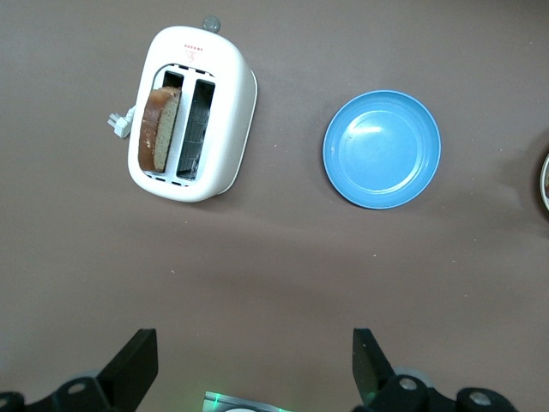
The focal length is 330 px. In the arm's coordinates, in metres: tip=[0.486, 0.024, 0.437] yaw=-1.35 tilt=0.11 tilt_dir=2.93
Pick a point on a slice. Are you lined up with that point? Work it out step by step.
Slice: pixel (163, 103)
Where the gripper would land: (283, 197)
Offset right in the picture: about -0.131 m
Offset up in the picture: about 0.142 m
Picture right, in the arm's axes = (cos(yaw), sin(yaw)) = (cos(-1.35), sin(-1.35)) = (0.219, -0.976)
Picture up, in the arm's axes = (-sin(yaw), cos(yaw)) = (0.976, 0.219)
Move = offset right * picture right + offset up * picture up = -0.131 * (0.219, -0.976) + 0.142 * (0.976, 0.219) = (0.110, 0.159) m
Goal = tip + move = (0.486, 0.024) + (0.110, 0.159) = (0.596, 0.183) m
Distance to move = sqrt(0.110^2 + 0.159^2) = 0.193 m
Lined up (within 0.02 m)? 0.193 >= 0.02, so no
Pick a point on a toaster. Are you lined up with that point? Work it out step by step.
Toaster: pixel (190, 59)
Where the gripper would land: (283, 197)
Offset right in the picture: about -0.109 m
Offset up in the picture: about 0.200 m
Picture right, in the arm's axes = (cos(yaw), sin(yaw)) = (cos(-1.35), sin(-1.35)) = (0.219, -0.976)
Picture up, in the arm's axes = (-sin(yaw), cos(yaw)) = (0.976, 0.219)
Move = offset right * picture right + offset up * picture up = -0.109 * (0.219, -0.976) + 0.200 * (0.976, 0.219) = (0.171, 0.150) m
Goal = tip + move = (0.486, 0.024) + (0.171, 0.150) = (0.657, 0.174) m
Distance to move = sqrt(0.171^2 + 0.150^2) = 0.227 m
Lined up (within 0.02 m)? 0.227 >= 0.02, so no
